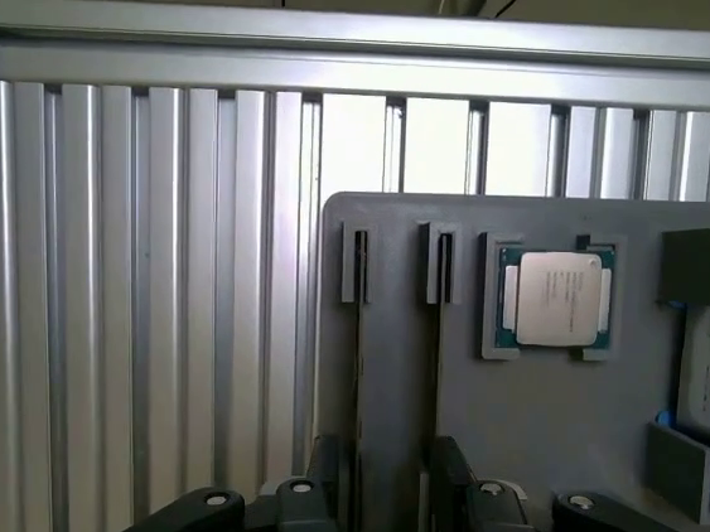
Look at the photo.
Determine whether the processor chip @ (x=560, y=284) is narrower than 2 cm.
nope
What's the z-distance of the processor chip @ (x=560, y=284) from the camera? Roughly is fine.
9 in
